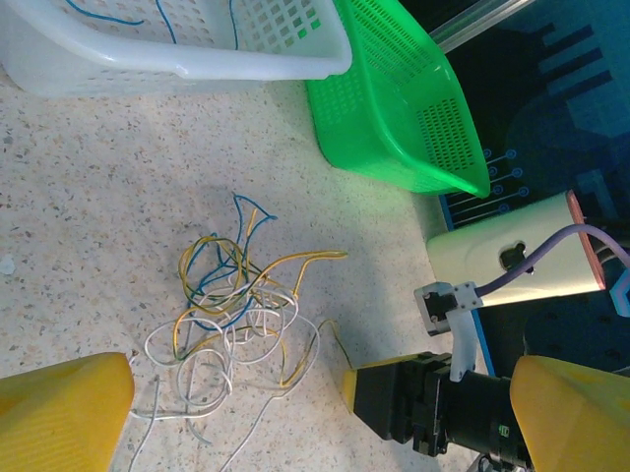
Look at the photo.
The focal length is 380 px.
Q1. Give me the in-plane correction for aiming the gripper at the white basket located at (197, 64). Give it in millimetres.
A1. Left: 62 mm and up: 63 mm.

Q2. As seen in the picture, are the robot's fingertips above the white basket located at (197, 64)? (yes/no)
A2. No.

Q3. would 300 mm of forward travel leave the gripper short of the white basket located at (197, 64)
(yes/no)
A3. No.

